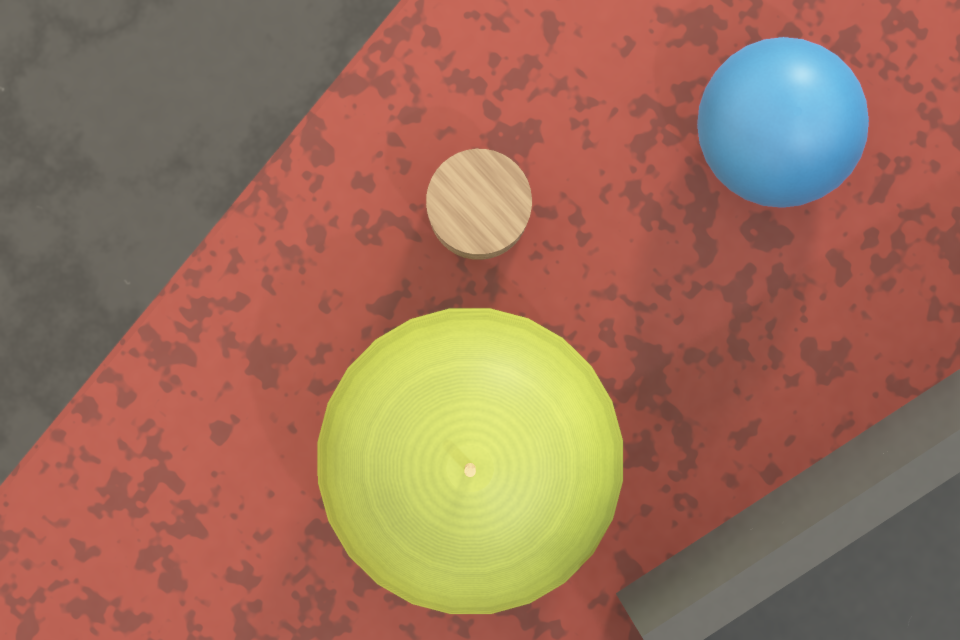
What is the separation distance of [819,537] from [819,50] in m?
0.124

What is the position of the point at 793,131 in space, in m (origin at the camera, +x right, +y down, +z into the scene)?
(0.076, -0.046, 0.442)

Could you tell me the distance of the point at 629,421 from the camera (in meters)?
0.483

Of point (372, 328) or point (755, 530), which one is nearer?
point (755, 530)

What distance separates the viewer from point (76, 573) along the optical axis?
1.579ft

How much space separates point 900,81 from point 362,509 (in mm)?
186

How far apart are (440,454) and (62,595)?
129 mm

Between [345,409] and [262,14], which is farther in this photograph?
[262,14]

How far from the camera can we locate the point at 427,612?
1.580 ft

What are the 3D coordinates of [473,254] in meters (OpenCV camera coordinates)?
(-0.002, -0.016, 0.460)

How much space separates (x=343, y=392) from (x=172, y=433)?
0.070 m

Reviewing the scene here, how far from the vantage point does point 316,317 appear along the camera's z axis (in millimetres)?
483

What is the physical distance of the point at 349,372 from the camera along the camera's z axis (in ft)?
1.440

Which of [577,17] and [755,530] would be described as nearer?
[755,530]

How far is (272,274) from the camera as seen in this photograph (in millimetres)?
483

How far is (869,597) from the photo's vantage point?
479 mm

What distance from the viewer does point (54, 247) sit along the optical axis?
3.895ft
